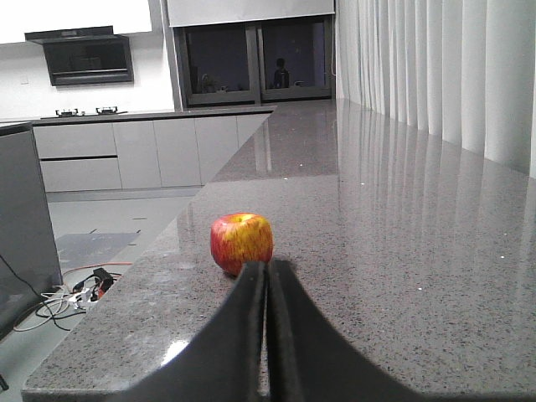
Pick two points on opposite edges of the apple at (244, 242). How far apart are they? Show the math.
True span ≈ 7.0 cm
Opposite edges: (210, 248), (272, 238)
Apparent span = √((272 − 210)² + (248 − 238)²) = 63 px
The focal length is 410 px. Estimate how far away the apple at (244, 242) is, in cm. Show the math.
Depth = focal length × true span ÷ apparent span = 410 × 7.0 ÷ 63 = 45.6 cm
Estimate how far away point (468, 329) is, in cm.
34.1
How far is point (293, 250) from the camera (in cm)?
52.3
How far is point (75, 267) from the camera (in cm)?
265.5
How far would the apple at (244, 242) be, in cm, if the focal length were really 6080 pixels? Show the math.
Depth = focal length × true span ÷ apparent span = 6080 × 7.0 ÷ 63 = 675.6 cm
